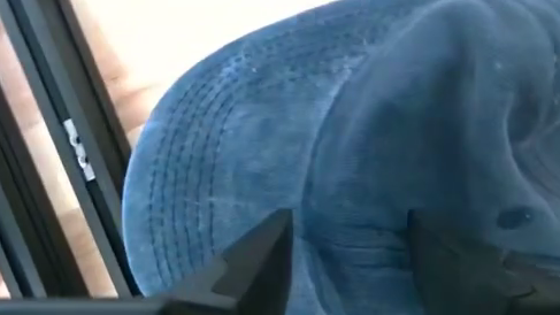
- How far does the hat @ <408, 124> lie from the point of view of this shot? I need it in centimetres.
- 10.0 centimetres.
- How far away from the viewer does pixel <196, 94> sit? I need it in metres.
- 0.116 metres.
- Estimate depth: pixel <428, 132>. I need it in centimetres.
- 10.0 centimetres.
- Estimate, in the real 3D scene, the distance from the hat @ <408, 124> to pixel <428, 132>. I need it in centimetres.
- 0.6 centimetres.
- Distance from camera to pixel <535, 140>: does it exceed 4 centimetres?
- Yes.
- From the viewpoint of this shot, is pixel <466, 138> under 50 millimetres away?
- No.
